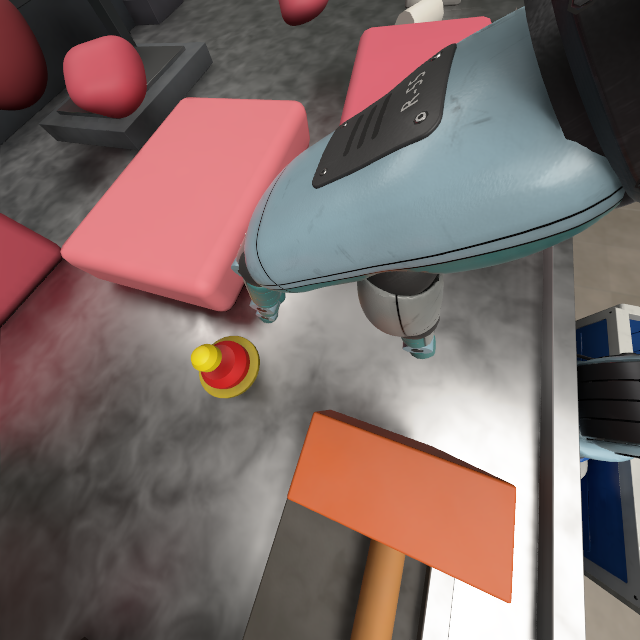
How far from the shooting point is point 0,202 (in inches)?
26.15

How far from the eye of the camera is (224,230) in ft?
1.245

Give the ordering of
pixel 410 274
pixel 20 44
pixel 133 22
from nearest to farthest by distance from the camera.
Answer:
pixel 410 274 → pixel 20 44 → pixel 133 22

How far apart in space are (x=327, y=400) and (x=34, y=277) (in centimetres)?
69.9

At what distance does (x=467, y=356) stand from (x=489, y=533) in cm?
26.2

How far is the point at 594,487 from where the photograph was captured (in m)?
0.462

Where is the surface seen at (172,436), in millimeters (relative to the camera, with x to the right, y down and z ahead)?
(-239, 189, 365)

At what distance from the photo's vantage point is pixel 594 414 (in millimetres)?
314

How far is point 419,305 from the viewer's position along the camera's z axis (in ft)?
0.267

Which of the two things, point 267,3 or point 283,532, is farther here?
point 267,3

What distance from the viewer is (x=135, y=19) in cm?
102.7

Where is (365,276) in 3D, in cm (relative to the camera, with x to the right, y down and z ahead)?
(1.6, -1.5, 7.8)

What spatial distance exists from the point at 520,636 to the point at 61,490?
25.26 inches

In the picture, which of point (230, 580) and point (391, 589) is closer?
point (391, 589)

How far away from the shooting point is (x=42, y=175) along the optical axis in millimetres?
689

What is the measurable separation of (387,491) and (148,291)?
0.506 metres

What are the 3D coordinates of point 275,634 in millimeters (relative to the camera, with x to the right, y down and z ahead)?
(-48, 341, 244)

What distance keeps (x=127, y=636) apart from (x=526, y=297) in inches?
29.08

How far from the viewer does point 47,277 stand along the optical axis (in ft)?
1.737

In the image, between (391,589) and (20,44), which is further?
(20,44)

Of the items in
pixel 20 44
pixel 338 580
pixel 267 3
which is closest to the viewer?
pixel 338 580

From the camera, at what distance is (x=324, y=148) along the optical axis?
0.084 metres

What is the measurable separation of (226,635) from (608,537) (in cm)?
66.7
